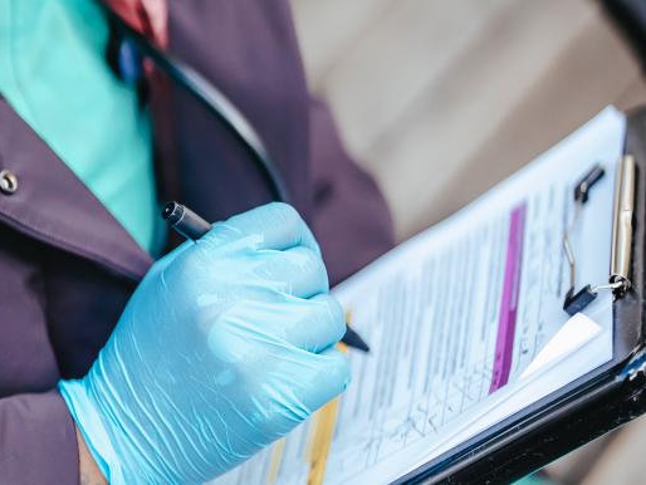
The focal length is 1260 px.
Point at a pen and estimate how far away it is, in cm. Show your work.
Location: (202, 226)
Edges: (165, 206), (368, 349)
Span in the image = sqrt((368 - 165)^2 + (349 - 206)^2) = 248 px
Physical span: about 13.2 cm
Depth = focal length * physical span / span in the image = 1260 * 13.2 / 248 = 67.1 cm
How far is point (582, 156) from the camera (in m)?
0.707
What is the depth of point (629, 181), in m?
0.662
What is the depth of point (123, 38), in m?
0.769
